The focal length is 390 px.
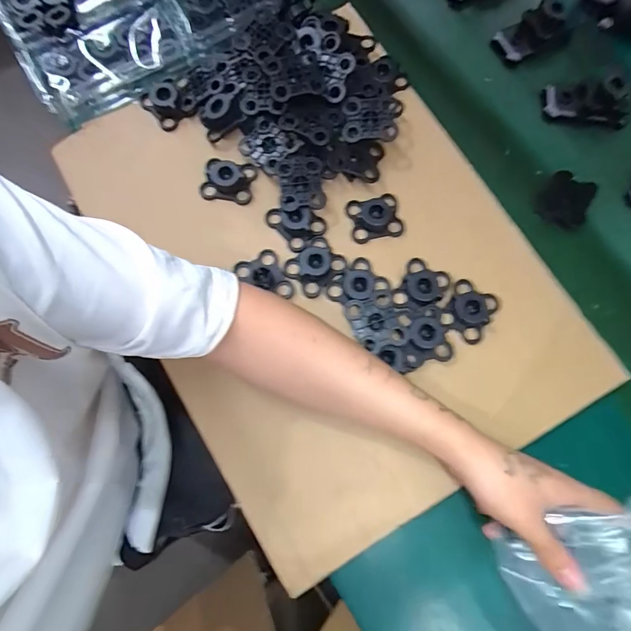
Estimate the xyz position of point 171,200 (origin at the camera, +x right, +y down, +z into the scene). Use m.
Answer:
(-0.164, -0.131, 0.447)

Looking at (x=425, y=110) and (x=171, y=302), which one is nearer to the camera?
(x=171, y=302)

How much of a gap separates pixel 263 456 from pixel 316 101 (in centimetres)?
37.5

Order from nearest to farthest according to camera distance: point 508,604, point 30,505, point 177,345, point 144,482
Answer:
point 30,505
point 177,345
point 508,604
point 144,482

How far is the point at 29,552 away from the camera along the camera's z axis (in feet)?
0.670

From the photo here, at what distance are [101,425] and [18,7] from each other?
54.3cm

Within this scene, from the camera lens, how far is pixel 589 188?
45.4 centimetres

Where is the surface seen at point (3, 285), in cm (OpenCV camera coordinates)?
(-15.9, -1.5, 19.9)

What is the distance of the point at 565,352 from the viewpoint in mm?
410

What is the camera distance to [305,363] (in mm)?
313

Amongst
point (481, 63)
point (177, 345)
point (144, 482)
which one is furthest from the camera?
point (481, 63)

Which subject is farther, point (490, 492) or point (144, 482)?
point (144, 482)

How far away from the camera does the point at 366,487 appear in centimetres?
37.7

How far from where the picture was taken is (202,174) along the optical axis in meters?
0.447

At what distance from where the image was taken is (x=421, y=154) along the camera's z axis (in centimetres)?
47.1

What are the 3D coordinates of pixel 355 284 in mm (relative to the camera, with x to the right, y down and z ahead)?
(41, -32, 407)

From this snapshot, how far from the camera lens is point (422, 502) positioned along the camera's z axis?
368 mm

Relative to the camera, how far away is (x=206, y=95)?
1.503 feet

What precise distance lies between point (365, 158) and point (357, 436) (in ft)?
0.993

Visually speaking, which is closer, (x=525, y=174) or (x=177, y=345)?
(x=177, y=345)

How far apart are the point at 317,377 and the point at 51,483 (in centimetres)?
18.4

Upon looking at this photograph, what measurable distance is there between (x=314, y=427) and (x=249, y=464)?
0.072 meters

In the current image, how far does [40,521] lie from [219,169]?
1.185 ft
